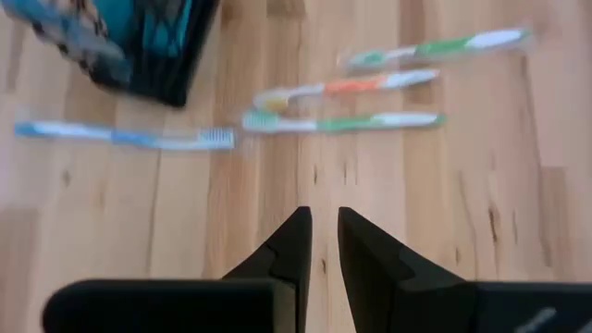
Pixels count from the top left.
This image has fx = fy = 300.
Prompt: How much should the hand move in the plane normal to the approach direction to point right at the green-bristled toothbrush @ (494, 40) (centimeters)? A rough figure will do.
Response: right 19 centimeters; up 7 centimeters

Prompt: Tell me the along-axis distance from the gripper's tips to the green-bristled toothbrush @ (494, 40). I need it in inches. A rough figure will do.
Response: ~9 inches

